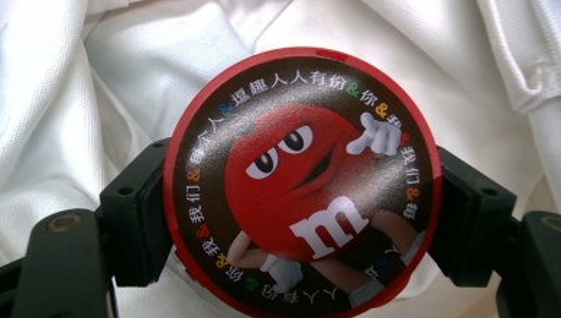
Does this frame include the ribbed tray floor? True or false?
false
Is the distance from the camera to the round red-rimmed candy tin at <301, 184> greater than the distance to the point at <489, 25>? True or false? Write missing for anything that's not in the picture.
false
Could you estimate how far the point at <48, 252> is from the camera?
5.8 cm
What distance separates the point at <405, 58> from the camera?
16.2 cm
